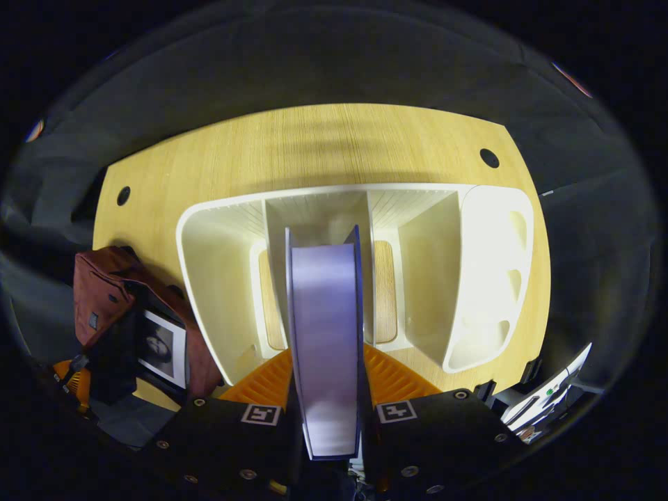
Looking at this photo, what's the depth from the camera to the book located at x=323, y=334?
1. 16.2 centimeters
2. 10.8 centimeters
2. 10.8 centimeters

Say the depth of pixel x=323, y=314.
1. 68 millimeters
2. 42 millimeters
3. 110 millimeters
3. 110 millimeters

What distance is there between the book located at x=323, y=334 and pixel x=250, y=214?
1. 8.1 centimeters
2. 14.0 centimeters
2. 14.0 centimeters

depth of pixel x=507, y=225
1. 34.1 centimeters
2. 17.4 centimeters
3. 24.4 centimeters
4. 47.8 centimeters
2. 17.4 centimeters

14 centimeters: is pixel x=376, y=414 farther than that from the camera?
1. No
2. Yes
1. No

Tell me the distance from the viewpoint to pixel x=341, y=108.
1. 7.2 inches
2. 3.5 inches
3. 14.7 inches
3. 14.7 inches

